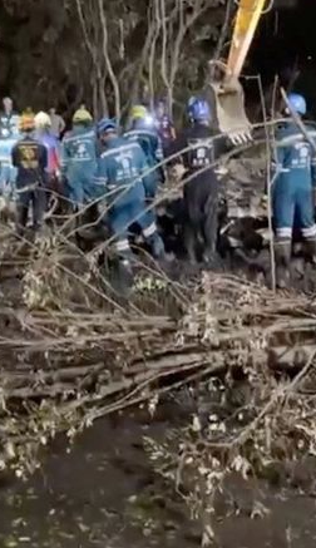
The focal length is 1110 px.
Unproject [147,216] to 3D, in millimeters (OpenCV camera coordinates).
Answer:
(-91, -490, 9449)

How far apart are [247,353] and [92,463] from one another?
4.68ft

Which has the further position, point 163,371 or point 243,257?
point 243,257

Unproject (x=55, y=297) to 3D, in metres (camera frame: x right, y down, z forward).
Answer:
(-0.48, 0.11, 5.22)

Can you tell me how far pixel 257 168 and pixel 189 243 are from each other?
7.44 ft

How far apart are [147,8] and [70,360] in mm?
20553

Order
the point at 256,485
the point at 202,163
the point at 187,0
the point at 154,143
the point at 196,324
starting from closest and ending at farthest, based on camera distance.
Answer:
1. the point at 196,324
2. the point at 256,485
3. the point at 202,163
4. the point at 154,143
5. the point at 187,0

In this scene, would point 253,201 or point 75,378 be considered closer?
point 75,378

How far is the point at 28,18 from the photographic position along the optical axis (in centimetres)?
2615

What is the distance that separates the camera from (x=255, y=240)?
10504 mm

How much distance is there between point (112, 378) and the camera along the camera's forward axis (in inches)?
183

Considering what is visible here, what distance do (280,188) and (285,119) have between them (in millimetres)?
4185

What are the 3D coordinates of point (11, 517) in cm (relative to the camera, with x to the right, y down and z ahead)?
(-65, 108, 499)

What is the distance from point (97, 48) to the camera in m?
25.2

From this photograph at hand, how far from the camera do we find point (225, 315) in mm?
4593

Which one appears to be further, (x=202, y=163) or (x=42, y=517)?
(x=202, y=163)

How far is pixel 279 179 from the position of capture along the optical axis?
892 cm

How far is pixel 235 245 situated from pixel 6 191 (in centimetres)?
285

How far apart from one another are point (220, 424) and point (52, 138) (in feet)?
28.1

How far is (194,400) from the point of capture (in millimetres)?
6126

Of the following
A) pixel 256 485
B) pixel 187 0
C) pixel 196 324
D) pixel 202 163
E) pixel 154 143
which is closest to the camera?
pixel 196 324

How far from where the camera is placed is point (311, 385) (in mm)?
5081

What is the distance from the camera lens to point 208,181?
942cm
